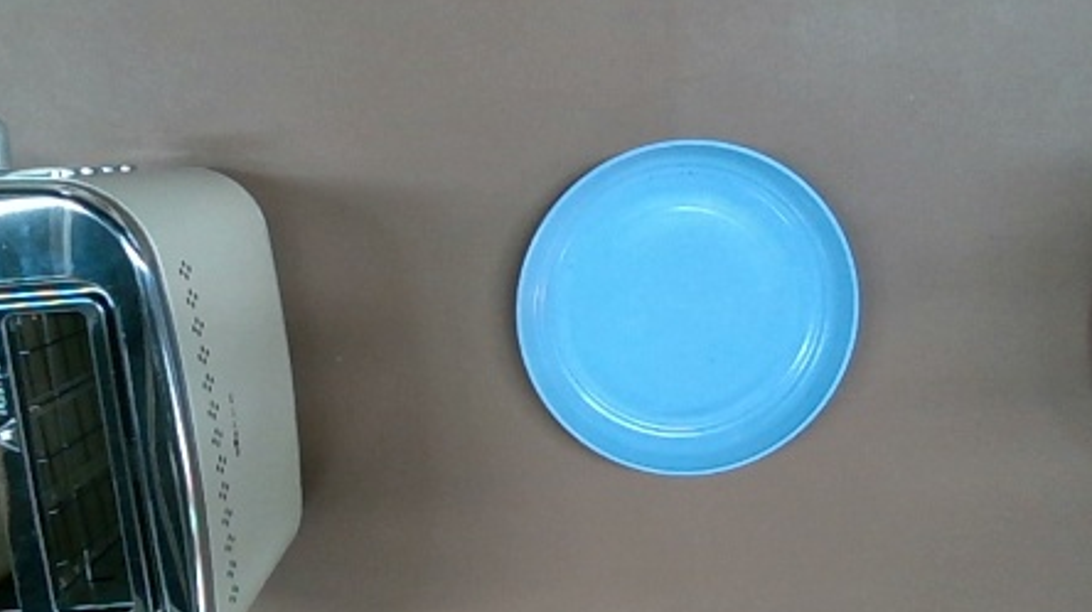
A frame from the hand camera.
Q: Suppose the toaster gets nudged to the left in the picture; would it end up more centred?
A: No
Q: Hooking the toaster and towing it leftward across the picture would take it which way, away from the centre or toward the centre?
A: Away from the centre
